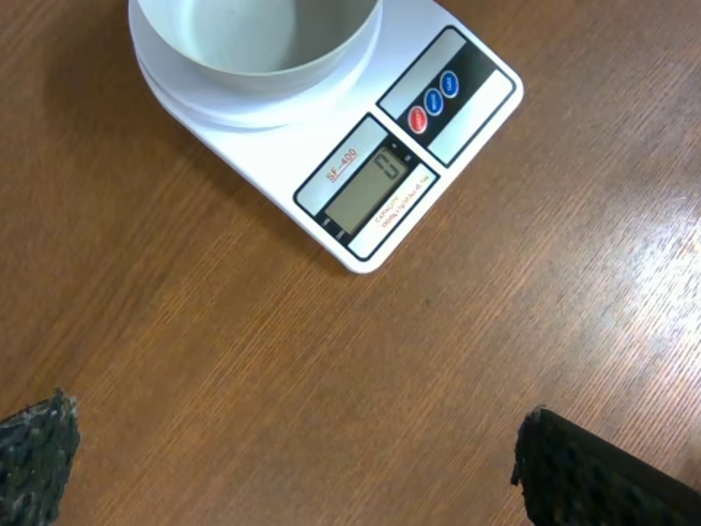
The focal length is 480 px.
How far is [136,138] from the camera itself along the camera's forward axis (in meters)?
0.29

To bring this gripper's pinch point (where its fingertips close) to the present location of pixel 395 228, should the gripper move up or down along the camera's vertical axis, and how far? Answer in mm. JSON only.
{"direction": "up", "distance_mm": 53}

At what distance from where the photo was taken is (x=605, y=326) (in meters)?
0.29

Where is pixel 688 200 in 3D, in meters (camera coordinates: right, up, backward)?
(0.203, 0.038, -0.306)

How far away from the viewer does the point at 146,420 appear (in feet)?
0.86

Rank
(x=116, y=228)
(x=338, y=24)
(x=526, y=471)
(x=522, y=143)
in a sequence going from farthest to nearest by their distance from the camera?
1. (x=522, y=143)
2. (x=116, y=228)
3. (x=338, y=24)
4. (x=526, y=471)

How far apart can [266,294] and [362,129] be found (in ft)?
0.36

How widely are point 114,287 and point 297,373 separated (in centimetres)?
12.1

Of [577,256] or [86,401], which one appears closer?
[86,401]

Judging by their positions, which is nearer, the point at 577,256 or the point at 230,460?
the point at 230,460

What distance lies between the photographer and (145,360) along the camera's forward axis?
0.27 meters

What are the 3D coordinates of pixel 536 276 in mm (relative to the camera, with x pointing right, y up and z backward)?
(109, -8, -292)

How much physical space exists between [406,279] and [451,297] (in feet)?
0.09

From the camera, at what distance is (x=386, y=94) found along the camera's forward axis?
0.28 m

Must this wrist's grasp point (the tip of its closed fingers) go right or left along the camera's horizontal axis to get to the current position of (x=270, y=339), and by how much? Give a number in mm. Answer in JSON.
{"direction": "left", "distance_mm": 37}

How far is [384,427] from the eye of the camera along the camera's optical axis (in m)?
0.27

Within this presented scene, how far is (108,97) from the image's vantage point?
29.0cm

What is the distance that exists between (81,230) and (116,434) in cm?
12.4

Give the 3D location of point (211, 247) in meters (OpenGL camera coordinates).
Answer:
(-0.084, 0.009, -0.280)

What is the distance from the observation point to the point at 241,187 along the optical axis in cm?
28.7

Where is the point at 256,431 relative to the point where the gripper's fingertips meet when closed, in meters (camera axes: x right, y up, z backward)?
(-0.044, -0.062, -0.172)

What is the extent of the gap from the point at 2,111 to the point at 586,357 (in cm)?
39.1

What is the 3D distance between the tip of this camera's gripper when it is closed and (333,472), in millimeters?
191

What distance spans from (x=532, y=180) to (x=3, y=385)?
0.34m

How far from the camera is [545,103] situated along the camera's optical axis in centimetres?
30.9

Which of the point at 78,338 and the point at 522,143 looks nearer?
the point at 78,338

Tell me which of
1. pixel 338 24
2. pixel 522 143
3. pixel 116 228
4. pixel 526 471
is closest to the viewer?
pixel 526 471
